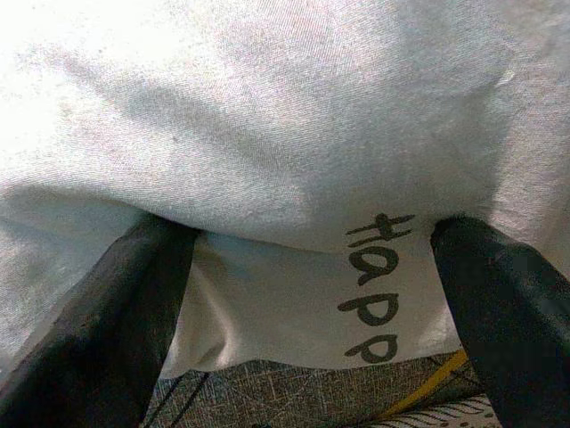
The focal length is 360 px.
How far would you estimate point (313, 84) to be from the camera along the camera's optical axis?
67 mm

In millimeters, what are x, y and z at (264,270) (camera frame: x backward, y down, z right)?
(-101, 16, -6)

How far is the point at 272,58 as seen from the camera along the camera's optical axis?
0.218 ft

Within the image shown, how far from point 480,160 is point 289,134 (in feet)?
0.152

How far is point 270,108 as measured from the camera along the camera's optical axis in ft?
0.220

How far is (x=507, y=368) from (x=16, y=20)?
4.52 inches

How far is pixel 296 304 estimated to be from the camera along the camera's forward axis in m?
0.111

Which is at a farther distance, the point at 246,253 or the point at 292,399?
the point at 292,399

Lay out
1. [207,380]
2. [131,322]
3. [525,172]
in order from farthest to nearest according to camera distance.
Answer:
[207,380]
[525,172]
[131,322]

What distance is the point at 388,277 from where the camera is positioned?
0.109 meters

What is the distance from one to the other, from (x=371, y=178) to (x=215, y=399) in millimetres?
124

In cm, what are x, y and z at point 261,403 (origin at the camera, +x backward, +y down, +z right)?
(-15.9, 8.4, -1.1)

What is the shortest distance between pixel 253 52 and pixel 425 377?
170 millimetres

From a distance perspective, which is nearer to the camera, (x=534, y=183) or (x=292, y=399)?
(x=534, y=183)

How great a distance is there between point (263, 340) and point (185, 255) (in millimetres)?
50

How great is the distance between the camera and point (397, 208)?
3.38 inches

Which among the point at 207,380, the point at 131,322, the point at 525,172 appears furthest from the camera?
the point at 207,380

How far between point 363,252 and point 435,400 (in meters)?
0.141

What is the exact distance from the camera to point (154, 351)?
72mm

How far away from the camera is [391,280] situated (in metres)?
0.110

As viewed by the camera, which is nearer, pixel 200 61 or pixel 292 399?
pixel 200 61

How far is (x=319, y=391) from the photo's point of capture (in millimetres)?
163

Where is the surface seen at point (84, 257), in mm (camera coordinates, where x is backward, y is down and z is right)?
(-89, 11, -50)
